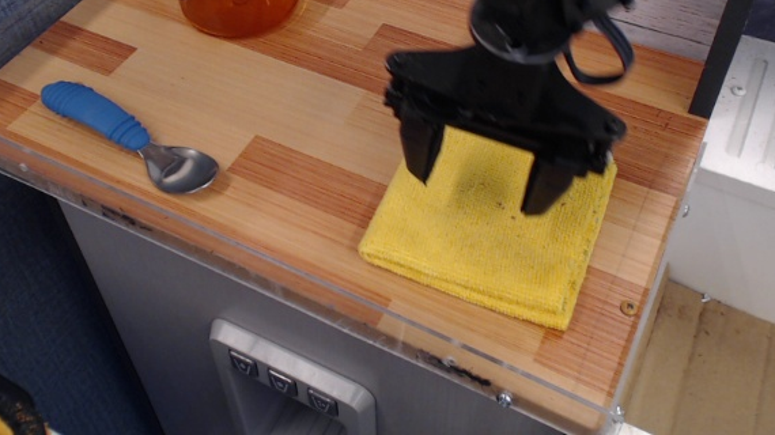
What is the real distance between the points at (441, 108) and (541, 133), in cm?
4.5
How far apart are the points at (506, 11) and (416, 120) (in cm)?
7.9
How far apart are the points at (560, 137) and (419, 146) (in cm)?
6.4
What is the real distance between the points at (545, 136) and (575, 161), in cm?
1.8
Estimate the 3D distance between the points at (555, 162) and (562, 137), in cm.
1.1
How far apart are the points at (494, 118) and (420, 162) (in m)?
0.06
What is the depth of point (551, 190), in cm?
36.2
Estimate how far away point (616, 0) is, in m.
0.30
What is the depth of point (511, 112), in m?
0.34
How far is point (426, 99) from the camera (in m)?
0.36
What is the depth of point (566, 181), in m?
0.35
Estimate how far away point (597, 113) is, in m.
0.34
